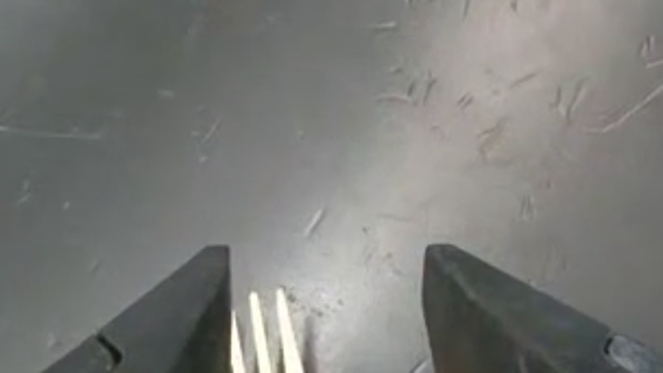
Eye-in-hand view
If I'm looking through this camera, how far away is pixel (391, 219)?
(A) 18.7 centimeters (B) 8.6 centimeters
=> A
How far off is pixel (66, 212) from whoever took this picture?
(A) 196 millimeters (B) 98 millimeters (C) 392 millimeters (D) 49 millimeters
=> A
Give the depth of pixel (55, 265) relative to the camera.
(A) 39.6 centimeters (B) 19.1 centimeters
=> B
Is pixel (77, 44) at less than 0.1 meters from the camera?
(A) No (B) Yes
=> A
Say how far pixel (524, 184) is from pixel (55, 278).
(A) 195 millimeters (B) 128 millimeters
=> B
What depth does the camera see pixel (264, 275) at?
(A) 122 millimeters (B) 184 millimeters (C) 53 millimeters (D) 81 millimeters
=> B
